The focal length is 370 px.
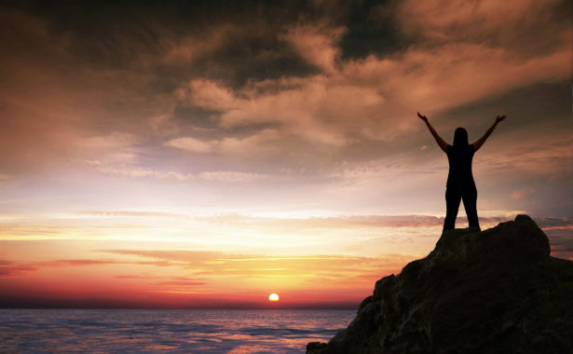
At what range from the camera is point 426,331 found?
5938 mm

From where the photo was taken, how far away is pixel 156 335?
43.3 m

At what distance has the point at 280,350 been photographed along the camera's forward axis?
1169 inches

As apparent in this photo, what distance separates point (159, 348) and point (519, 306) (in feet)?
96.3

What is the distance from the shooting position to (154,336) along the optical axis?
41.5 metres

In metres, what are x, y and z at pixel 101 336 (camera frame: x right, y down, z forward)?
(-19.46, 16.77, 39.19)

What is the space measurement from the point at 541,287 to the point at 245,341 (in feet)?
120

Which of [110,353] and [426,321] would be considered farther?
[110,353]

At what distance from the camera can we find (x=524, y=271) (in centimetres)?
571

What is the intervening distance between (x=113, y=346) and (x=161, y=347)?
4.06 metres

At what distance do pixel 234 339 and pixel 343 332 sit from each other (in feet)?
118

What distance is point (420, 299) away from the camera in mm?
6340

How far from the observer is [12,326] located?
5634cm

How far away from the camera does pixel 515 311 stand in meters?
5.51

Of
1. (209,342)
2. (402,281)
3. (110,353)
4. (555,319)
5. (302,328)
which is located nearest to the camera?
(555,319)

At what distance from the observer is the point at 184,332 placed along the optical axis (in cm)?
5188

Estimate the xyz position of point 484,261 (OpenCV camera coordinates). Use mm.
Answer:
(3161, 1349, 5977)

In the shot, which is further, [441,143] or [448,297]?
[441,143]

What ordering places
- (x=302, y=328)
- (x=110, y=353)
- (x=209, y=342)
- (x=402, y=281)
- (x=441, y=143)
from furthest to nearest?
1. (x=302, y=328)
2. (x=209, y=342)
3. (x=110, y=353)
4. (x=441, y=143)
5. (x=402, y=281)

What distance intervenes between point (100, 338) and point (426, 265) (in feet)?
129

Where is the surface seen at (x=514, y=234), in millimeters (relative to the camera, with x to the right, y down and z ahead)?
(3658, 918, 5984)

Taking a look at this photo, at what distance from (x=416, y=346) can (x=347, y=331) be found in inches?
69.5

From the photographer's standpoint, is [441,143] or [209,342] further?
[209,342]
